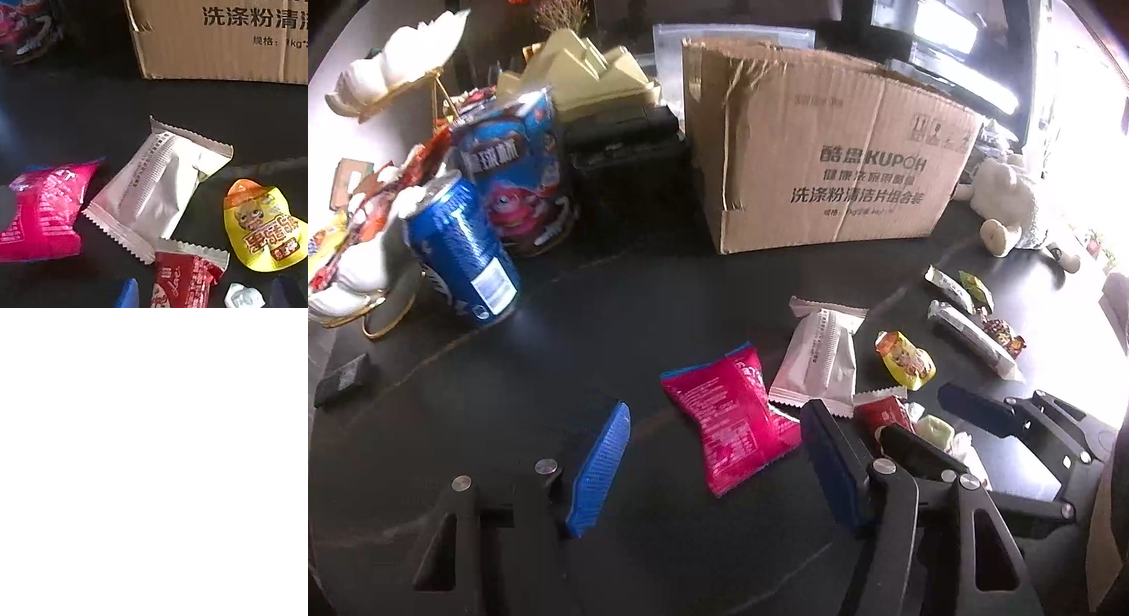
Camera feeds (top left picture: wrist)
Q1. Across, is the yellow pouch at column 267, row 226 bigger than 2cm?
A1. yes

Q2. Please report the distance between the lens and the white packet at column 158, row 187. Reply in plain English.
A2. The depth is 16.6cm.

